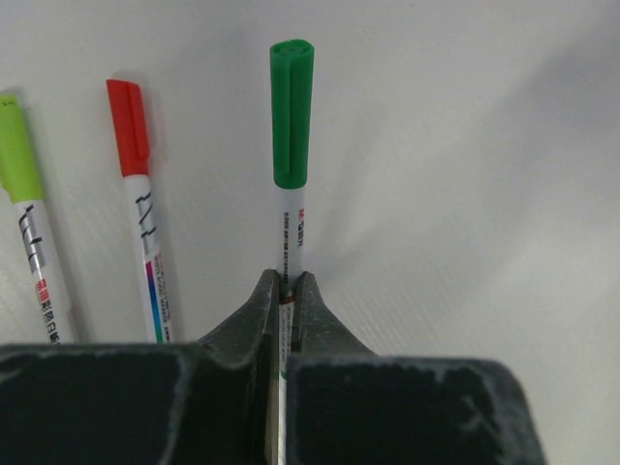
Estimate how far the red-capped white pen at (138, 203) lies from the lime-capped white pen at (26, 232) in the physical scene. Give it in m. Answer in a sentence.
The red-capped white pen at (138, 203) lies at a distance from the lime-capped white pen at (26, 232) of about 0.043 metres.
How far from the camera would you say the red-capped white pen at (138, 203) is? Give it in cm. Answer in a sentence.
The distance between the lens and the red-capped white pen at (138, 203) is 16.0 centimetres.
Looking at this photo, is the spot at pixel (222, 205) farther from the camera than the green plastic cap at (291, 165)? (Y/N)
Y
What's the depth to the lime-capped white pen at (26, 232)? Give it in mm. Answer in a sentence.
The distance from the camera to the lime-capped white pen at (26, 232) is 148 millimetres.
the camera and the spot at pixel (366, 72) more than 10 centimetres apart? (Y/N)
Y
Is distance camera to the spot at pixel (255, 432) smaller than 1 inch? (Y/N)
N
